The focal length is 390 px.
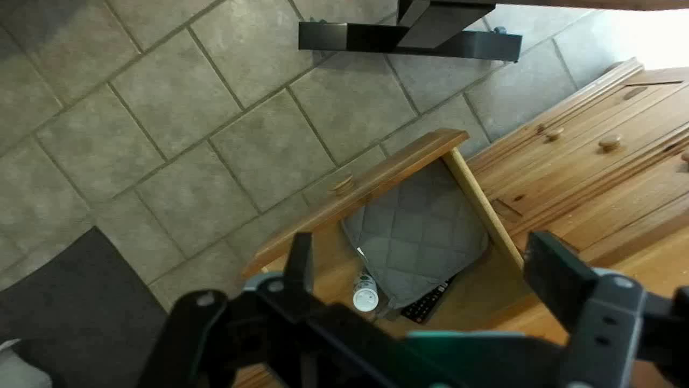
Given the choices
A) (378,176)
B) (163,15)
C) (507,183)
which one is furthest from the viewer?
(163,15)

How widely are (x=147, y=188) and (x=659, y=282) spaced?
4.371 feet

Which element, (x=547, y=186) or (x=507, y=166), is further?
(x=507, y=166)

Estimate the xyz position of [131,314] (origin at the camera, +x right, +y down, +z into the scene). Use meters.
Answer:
(-0.773, 0.424, 1.419)

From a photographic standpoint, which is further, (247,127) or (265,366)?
(247,127)

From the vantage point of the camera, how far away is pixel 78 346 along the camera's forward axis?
1457 millimetres

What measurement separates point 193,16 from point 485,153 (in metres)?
0.960

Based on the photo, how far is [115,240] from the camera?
135.3cm

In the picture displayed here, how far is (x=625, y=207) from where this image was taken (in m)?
0.615

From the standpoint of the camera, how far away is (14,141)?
1.290 meters

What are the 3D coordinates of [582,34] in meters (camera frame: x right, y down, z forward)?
(0.689, -0.474, 1.154)

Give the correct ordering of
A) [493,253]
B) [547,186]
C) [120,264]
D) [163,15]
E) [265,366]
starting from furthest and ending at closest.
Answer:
[120,264] → [163,15] → [547,186] → [493,253] → [265,366]

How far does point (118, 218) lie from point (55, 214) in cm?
22.1

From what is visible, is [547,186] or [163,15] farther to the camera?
[163,15]

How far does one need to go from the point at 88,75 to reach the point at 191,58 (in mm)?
337

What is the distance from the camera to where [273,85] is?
121.1cm

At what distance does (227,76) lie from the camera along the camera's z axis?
3.967 ft

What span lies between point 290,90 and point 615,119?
33.71 inches

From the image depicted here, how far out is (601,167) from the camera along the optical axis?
2.474ft

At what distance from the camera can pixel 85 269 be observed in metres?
1.388

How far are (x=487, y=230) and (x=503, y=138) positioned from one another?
63.9cm

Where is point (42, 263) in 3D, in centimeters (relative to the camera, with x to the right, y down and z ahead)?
(-106.7, 23.6, 139.0)

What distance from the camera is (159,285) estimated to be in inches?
54.44
